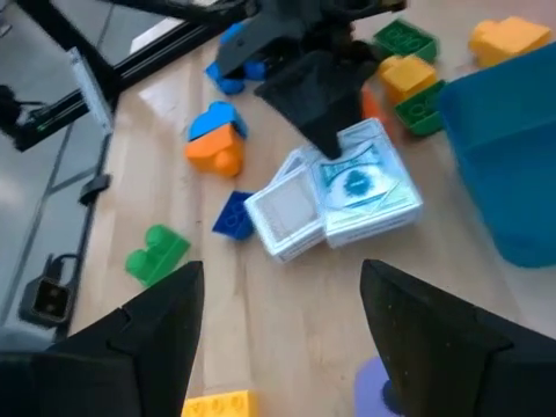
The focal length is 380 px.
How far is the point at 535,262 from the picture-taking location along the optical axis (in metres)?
0.241

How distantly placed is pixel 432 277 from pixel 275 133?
0.760 feet

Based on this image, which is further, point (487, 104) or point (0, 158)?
point (0, 158)

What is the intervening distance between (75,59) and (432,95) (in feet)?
1.832

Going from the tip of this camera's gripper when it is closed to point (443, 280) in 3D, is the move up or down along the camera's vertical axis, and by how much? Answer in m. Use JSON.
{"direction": "down", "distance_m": 0.031}

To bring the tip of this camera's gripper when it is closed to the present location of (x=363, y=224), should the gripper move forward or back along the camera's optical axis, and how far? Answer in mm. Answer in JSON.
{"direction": "forward", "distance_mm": 152}

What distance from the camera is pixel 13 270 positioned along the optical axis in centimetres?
206.9

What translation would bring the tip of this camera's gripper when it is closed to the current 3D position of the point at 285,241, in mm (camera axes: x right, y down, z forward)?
(5, 7, 186)

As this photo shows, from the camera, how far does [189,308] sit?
0.276 ft

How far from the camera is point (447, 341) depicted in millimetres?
69

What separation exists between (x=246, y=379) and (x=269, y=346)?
30 mm

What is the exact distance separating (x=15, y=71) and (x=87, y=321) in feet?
15.476

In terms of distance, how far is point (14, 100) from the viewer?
2.275ft

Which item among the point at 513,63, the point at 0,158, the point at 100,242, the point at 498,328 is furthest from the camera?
the point at 0,158

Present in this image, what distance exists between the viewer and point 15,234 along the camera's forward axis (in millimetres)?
2263

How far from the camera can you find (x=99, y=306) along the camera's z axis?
0.403 meters

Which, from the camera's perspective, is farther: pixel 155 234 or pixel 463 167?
pixel 155 234

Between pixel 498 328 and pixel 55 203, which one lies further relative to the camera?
pixel 55 203

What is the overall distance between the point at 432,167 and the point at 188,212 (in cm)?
25.3

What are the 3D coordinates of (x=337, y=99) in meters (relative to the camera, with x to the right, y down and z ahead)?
(0.049, -0.093, 0.323)

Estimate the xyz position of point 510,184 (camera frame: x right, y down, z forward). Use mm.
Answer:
(167, -17, 285)

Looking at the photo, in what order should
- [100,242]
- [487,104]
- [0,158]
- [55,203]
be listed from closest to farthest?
[487,104] → [100,242] → [55,203] → [0,158]

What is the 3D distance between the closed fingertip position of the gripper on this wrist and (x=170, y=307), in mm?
43

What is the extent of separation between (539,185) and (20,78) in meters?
4.673

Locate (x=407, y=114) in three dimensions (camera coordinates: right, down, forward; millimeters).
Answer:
(113, -83, 341)

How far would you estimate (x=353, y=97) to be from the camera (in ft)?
1.054

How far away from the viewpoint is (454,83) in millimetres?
270
